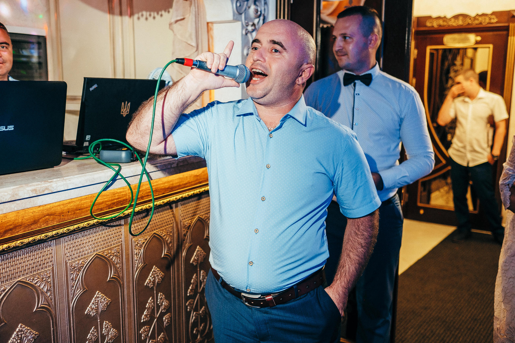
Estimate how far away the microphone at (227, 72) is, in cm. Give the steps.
Edge pixels: (175, 62), (249, 71)
Physical span across the line of sight ≈ 19.6 cm
Apparent span = √((249 − 175)² + (71 − 62)²) = 75 px
Focal length ≈ 500 px
Distance from the camera = focal length × physical span ÷ apparent span = 500 × 19.6 ÷ 75 = 130.7 cm
